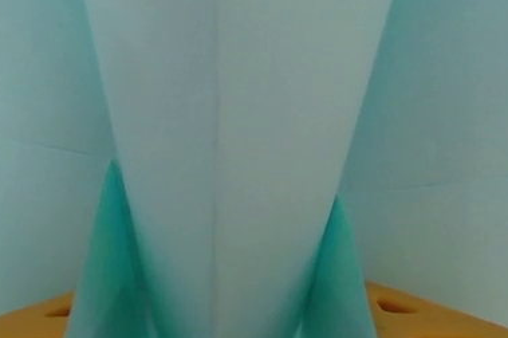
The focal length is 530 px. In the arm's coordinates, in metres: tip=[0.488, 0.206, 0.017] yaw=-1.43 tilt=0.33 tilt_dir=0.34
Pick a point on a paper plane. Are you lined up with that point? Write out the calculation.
Paper plane: pixel (227, 62)
Going straight down, the gripper lands at: (230, 308)
Error right in the image ~ 0.001 m
Error up in the image ~ 0.044 m
Image right, in the arm's axes = (cos(yaw), sin(yaw)) = (cos(-1.43), sin(-1.43)) = (0.140, -0.990)
Image up, in the arm's axes = (-sin(yaw), cos(yaw)) = (0.990, 0.140)
Move = error right * image right + error up * image up = 0.001 * (0.140, -0.990) + 0.044 * (0.990, 0.140) = (0.044, 0.005) m
Goal = tip + move = (0.488, 0.206) + (0.044, 0.005) = (0.532, 0.211) m
Distance to move = sqrt(0.044**2 + 0.005**2) = 0.044 m
Lined up (within 0.02 m)? 0.044 >= 0.02, so no
